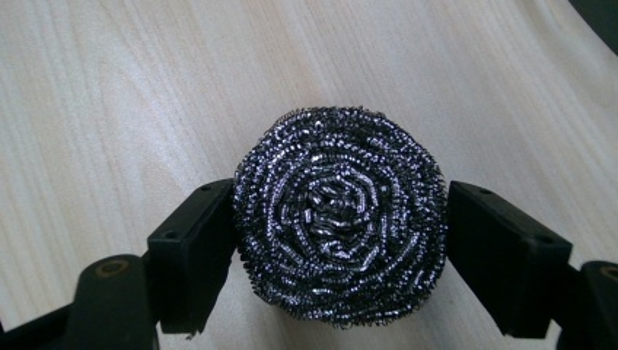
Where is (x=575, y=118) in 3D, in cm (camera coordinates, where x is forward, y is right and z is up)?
(11.6, 9.9, 2.1)

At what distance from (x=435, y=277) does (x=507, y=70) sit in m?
0.086

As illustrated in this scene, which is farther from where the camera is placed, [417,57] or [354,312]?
[417,57]

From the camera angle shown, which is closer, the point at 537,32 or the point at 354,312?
the point at 354,312

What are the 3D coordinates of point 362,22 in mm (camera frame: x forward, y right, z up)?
(119, 20, 57)

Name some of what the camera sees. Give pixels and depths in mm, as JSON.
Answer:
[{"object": "round steel wool scourer", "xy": [338, 219], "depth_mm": 77}]

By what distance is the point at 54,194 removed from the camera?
0.376 feet

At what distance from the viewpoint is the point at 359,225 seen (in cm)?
7.7

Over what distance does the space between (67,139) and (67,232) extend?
1.34 inches

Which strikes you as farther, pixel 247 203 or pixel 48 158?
pixel 48 158

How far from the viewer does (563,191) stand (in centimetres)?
11.5

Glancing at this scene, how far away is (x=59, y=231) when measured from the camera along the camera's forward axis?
0.374 feet

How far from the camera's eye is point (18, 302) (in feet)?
0.368

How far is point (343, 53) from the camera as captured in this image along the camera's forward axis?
0.118 metres

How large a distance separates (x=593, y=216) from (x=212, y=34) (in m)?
0.156

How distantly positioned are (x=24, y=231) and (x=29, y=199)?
1.2 cm

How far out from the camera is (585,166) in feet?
0.378

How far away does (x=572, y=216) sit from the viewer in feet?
0.375
